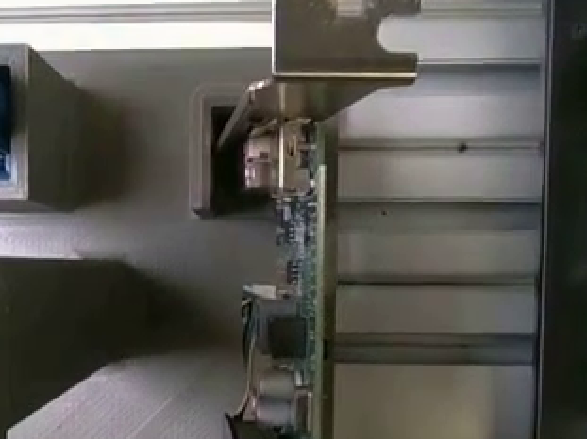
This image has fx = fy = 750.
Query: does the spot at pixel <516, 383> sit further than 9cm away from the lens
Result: yep
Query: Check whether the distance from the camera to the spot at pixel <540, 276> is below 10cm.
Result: nope
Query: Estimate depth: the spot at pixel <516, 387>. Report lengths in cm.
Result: 22.6
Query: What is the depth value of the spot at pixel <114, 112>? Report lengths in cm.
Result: 22.0
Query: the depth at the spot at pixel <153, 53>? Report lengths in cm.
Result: 22.3
